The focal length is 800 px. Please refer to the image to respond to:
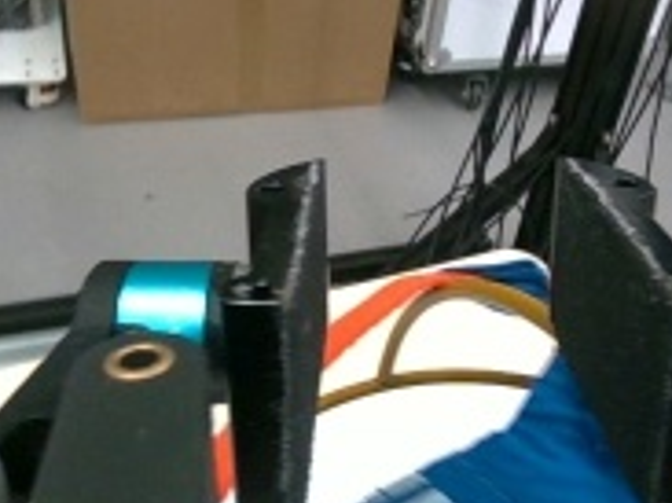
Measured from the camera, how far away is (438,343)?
19.88 inches

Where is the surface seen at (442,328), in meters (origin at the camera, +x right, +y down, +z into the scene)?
(0.069, 0.049, 0.515)

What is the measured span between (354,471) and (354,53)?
1.62 metres

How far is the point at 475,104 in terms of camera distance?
2.05 m

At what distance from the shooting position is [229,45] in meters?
1.80

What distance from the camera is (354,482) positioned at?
398 mm

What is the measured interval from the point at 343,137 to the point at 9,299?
847 mm

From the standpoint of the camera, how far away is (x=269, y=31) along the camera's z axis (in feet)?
5.93

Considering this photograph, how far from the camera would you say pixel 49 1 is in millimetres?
2020

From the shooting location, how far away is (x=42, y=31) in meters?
1.94

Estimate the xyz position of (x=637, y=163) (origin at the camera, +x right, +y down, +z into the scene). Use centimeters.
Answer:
(76.1, -22.4, 198.3)

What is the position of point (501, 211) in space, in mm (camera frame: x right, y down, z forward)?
(283, -70, 1358)

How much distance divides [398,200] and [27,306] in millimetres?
773

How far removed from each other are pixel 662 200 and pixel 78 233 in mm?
1303

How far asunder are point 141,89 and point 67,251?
0.48m

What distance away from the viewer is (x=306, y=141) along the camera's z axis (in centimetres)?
187.0

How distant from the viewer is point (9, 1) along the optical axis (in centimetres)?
190.4
